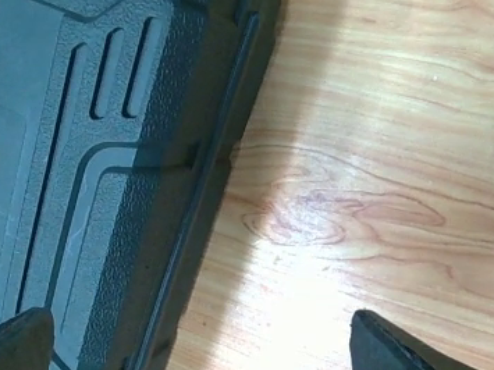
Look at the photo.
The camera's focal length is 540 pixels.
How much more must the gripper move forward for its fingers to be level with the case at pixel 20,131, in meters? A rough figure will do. about 0.08 meters
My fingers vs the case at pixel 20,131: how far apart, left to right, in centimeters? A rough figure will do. 7 centimeters left
